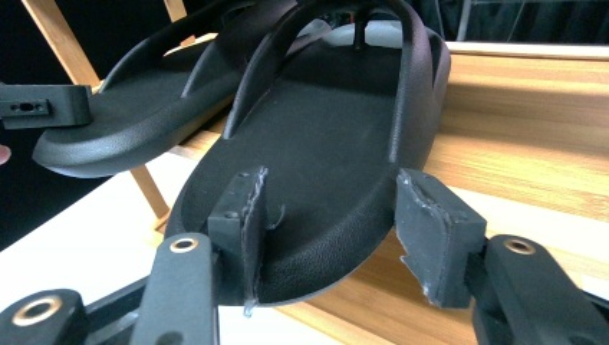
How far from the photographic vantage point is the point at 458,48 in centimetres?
27.9

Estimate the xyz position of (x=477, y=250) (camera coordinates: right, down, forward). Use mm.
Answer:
(38, 17, 69)

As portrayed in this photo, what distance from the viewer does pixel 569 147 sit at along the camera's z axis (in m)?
0.158

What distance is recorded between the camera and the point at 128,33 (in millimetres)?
1198

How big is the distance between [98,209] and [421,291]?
45.2 centimetres

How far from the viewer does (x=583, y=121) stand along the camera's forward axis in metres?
0.175

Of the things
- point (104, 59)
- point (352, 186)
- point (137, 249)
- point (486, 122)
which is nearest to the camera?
point (352, 186)

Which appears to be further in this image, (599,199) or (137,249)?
(137,249)

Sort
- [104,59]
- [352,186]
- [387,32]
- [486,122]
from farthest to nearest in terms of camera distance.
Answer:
[104,59] → [387,32] → [486,122] → [352,186]

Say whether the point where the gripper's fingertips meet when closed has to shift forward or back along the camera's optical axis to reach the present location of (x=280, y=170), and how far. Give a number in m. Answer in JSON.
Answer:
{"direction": "forward", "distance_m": 0.024}

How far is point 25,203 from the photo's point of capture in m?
0.937

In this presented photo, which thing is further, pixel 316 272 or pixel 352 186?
pixel 352 186

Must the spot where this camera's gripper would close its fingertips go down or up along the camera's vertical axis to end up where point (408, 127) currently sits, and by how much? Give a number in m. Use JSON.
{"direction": "up", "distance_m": 0.022}

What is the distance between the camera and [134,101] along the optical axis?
0.212m

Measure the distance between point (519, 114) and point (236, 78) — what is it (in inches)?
7.15

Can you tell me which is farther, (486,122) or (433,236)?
(486,122)

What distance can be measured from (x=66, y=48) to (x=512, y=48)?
395 mm

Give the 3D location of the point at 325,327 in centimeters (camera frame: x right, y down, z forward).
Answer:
(1.9, 13.9, 28.0)

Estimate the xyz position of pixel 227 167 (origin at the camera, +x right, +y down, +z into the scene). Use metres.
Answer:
(-0.037, -0.002, 0.150)

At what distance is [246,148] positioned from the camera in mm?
162

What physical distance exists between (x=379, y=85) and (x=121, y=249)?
14.75 inches

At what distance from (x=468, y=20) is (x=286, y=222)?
1701mm

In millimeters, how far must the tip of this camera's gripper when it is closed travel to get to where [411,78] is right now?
54

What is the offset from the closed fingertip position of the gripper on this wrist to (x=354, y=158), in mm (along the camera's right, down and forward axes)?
(12, -12, 19)

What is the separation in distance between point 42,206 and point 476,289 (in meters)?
1.261

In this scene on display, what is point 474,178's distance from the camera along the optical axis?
148mm

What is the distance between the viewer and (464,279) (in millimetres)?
70
